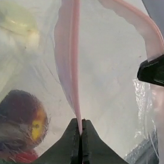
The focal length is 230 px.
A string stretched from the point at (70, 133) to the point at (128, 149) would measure 50.9 cm.
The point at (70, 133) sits 11.3 cm from the camera.
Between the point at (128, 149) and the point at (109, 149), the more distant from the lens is the point at (128, 149).
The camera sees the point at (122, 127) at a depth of 58.0 cm.
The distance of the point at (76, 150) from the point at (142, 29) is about 13.1 cm.
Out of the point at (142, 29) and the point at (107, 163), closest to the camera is the point at (107, 163).
